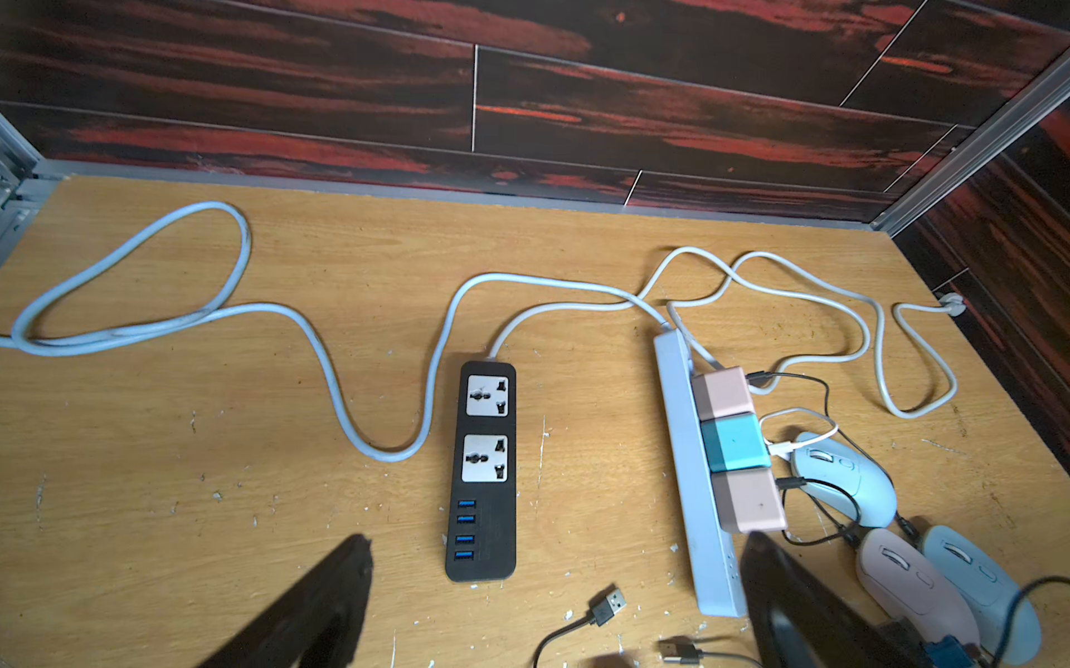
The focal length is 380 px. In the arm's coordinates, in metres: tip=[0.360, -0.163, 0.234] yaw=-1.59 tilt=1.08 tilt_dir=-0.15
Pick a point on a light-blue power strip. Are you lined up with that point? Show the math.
Light-blue power strip: pixel (715, 571)
Going straight down, the gripper lands at: (480, 585)
Gap right in the image ≈ 0.166 m
Gap up in the image ≈ 0.008 m
Image right, in the arm's axes = (cos(yaw), sin(yaw)) = (cos(-1.59), sin(-1.59)) = (-0.019, -1.000)
Image up, in the arm's axes = (-sin(yaw), cos(yaw)) = (1.000, -0.019)
Move = gap right · image right + gap up · image up = 0.166 · (-0.019, -1.000) + 0.008 · (1.000, -0.019) = (0.005, -0.166) m
New position = tip + move = (0.360, -0.163) + (0.005, -0.166) = (0.365, -0.329) m
Distance to move = √(0.005² + (-0.166)²) = 0.166 m
Lined up (within 0.02 m)? 0.166 ≥ 0.02, so no
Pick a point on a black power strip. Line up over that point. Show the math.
Black power strip: pixel (481, 536)
Going straight down, the gripper lands at: (480, 585)
Gap right in the image ≈ -0.003 m
Gap up in the image ≈ 0.027 m
Image right, in the arm's axes = (cos(yaw), sin(yaw)) = (cos(-1.59), sin(-1.59)) = (-0.019, -1.000)
Image up, in the arm's axes = (-sin(yaw), cos(yaw)) = (1.000, -0.019)
Move = gap right · image right + gap up · image up = -0.003 · (-0.019, -1.000) + 0.027 · (1.000, -0.019) = (0.027, 0.002) m
New position = tip + move = (0.360, -0.163) + (0.027, 0.002) = (0.387, -0.161) m
Distance to move = √(0.027² + 0.002²) = 0.027 m
Lined up before moving (within 0.02 m)? 0.027 ≥ 0.02, so no
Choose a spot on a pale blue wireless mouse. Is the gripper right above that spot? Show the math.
Pale blue wireless mouse: pixel (830, 462)
Going straight down, the gripper lands at: (480, 585)
Gap right in the image ≈ 0.318 m
Gap up in the image ≈ 0.094 m
Image right, in the arm's axes = (cos(yaw), sin(yaw)) = (cos(-1.59), sin(-1.59)) = (-0.019, -1.000)
Image up, in the arm's axes = (-sin(yaw), cos(yaw)) = (1.000, -0.019)
Move = gap right · image right + gap up · image up = 0.318 · (-0.019, -1.000) + 0.094 · (1.000, -0.019) = (0.088, -0.320) m
New position = tip + move = (0.360, -0.163) + (0.088, -0.320) = (0.448, -0.483) m
Distance to move = √(0.088² + (-0.320)²) = 0.332 m
Lined up (within 0.02 m)? 0.332 ≥ 0.02, so no
